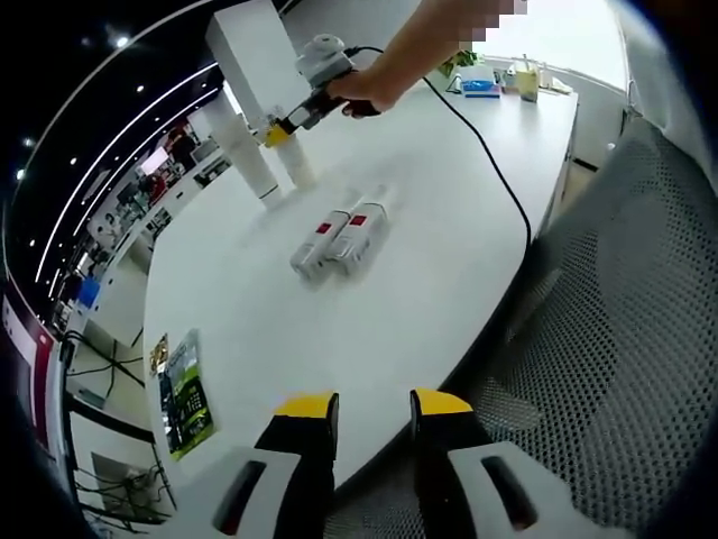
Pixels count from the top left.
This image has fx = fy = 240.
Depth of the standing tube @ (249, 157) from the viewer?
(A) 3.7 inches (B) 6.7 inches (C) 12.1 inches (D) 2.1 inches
C
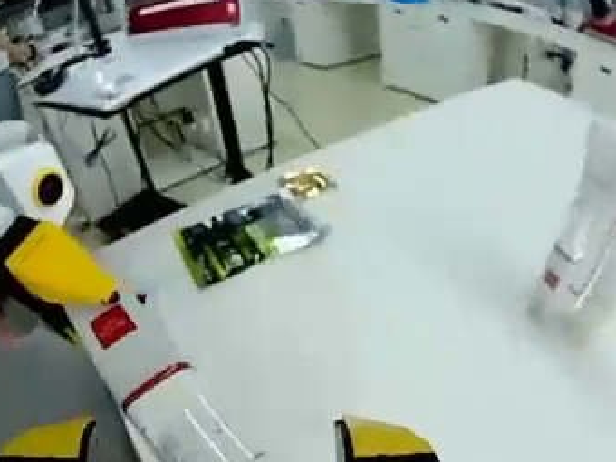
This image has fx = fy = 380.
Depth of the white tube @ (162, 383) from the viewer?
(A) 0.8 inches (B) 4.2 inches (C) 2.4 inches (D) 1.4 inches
B
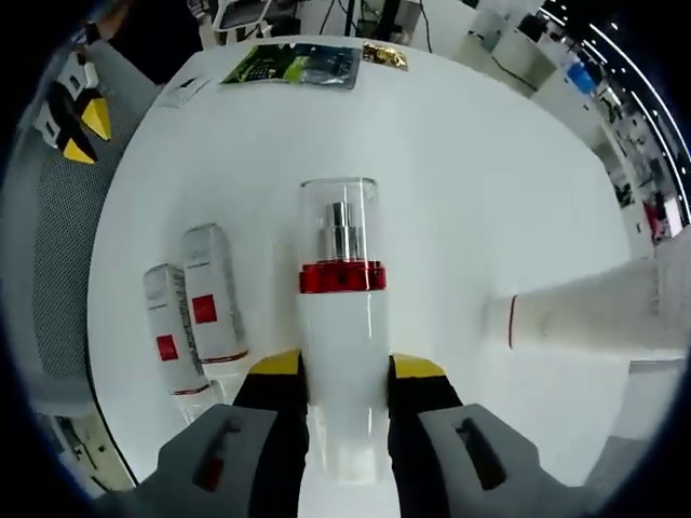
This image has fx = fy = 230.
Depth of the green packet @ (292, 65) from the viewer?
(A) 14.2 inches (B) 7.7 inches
B
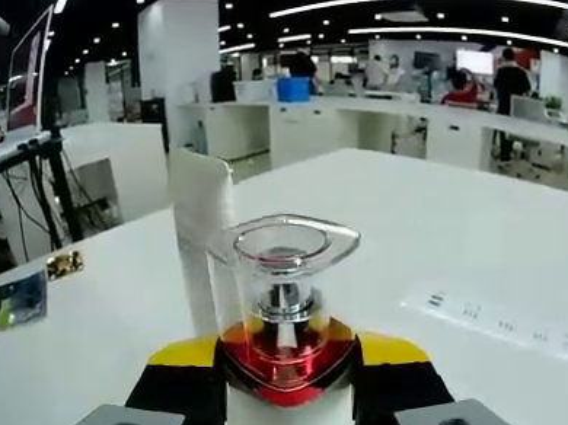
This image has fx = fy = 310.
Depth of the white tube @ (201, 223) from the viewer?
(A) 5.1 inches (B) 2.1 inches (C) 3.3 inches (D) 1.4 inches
A
